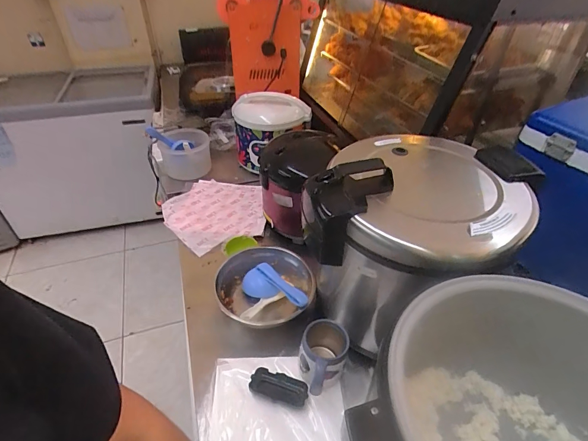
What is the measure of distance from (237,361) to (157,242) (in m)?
1.756

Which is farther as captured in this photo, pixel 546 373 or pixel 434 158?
pixel 434 158

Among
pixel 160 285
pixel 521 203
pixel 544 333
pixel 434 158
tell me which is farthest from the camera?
pixel 160 285

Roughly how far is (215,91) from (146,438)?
5.425 feet

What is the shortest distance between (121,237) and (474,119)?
7.334 ft

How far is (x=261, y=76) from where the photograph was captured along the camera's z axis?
1.535 m

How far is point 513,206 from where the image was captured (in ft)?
1.958

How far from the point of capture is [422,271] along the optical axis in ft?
1.844

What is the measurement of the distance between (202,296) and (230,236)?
21.9 centimetres

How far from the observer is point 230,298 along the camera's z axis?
2.818 feet

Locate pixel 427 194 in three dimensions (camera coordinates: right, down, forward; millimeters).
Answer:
(314, -62, 827)

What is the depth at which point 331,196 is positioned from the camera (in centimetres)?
57.1

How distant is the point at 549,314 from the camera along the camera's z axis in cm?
49.9

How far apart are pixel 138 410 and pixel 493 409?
0.548 metres

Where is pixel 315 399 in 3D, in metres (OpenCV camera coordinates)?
(0.042, 0.353, 0.695)

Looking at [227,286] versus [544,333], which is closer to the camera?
[544,333]

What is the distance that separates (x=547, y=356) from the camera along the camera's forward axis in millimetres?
533

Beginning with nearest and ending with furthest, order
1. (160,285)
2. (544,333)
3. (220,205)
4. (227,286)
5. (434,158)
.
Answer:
1. (544,333)
2. (434,158)
3. (227,286)
4. (220,205)
5. (160,285)

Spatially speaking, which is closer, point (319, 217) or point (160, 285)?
point (319, 217)

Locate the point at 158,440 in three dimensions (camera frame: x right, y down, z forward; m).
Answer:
(-0.143, 0.234, 0.375)

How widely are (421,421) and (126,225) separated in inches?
91.41

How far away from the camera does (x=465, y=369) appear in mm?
625

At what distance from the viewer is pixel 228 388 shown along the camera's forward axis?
27.17 inches
